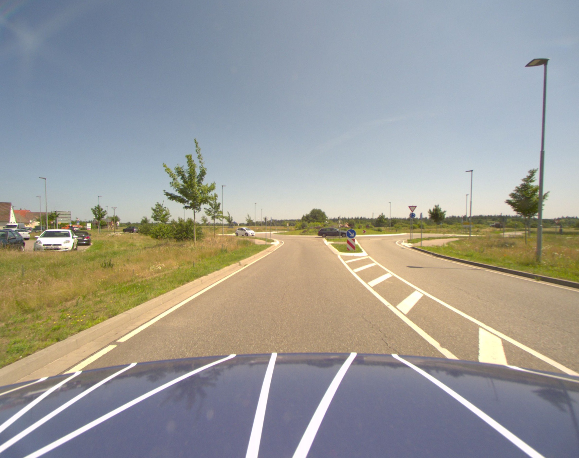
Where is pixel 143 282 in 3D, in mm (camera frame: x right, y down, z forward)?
(-4530, 1663, 6878)

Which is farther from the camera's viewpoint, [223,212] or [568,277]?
[223,212]

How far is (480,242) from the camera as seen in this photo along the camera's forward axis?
20.9 m

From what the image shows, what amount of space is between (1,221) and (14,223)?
7.29 meters

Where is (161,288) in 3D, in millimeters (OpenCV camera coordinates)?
(-3510, 1624, 6117)

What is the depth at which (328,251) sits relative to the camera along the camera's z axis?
17.8m

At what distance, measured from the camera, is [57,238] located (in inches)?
518

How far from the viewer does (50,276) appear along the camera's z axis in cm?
641

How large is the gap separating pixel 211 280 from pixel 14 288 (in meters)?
4.70

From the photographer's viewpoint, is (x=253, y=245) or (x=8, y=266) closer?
(x=8, y=266)

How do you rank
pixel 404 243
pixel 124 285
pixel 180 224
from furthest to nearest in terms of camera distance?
1. pixel 404 243
2. pixel 180 224
3. pixel 124 285

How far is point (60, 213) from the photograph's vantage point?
5166cm

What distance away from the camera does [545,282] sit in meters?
8.13

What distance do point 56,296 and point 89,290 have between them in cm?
60

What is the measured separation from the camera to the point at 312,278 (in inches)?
330

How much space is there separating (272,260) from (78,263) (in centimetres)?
897

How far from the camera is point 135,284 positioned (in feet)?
21.6

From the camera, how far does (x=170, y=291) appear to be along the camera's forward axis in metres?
5.94

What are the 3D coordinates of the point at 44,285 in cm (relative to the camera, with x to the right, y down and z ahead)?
(-618, 142, 545)

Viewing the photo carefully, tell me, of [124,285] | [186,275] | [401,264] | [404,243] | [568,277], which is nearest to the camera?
[124,285]

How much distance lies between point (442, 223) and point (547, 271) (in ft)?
221

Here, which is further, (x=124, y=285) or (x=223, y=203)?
(x=223, y=203)

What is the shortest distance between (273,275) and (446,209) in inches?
2509
